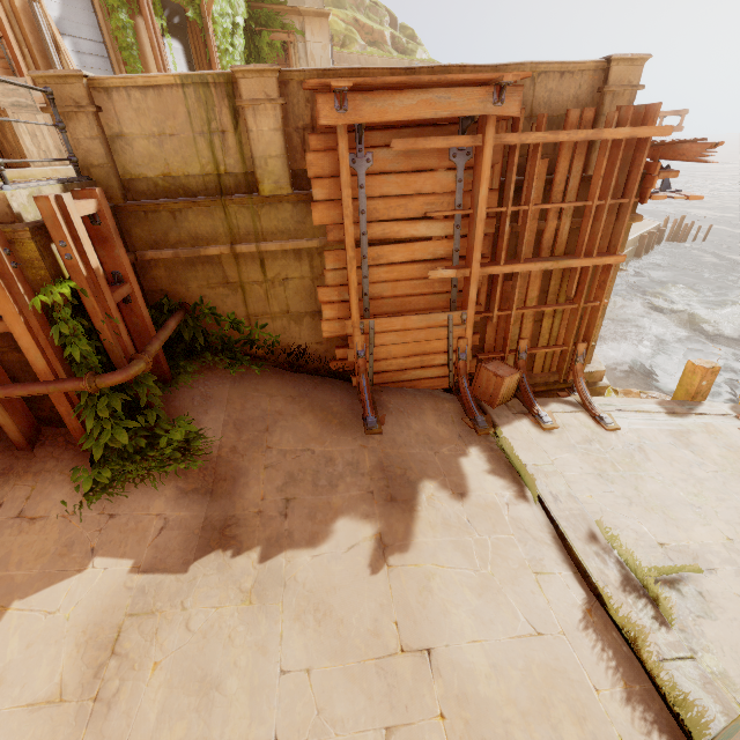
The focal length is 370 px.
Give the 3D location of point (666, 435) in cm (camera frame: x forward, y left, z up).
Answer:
(679, -544, -120)

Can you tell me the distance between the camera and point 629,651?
3566 millimetres

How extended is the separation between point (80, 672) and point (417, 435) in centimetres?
454

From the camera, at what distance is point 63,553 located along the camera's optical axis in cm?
385

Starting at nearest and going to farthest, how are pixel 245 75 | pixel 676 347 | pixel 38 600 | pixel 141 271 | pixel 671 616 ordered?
pixel 38 600 → pixel 671 616 → pixel 245 75 → pixel 141 271 → pixel 676 347

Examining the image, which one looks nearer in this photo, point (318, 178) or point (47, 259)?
point (47, 259)

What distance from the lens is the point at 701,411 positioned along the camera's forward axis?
7707 millimetres

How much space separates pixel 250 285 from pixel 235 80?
8.92 feet

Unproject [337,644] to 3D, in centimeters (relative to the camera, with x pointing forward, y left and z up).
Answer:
(347, 31, -257)

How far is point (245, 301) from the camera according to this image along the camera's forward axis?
6246 millimetres

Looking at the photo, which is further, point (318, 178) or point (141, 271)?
point (141, 271)

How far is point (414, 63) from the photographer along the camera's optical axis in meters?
22.2

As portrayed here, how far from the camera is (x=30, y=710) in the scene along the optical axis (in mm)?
2932

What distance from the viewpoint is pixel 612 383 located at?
12.3 m

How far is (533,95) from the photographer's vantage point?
5.41 m

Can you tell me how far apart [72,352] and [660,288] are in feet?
84.8

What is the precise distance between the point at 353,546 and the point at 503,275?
5.04 m

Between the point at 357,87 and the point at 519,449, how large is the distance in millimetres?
5576

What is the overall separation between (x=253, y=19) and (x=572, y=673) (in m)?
18.7

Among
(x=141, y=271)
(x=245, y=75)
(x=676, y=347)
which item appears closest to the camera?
(x=245, y=75)

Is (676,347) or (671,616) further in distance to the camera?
(676,347)

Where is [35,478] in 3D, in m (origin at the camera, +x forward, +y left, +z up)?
(4.40, 3.98, -1.29)

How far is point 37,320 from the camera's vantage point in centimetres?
390
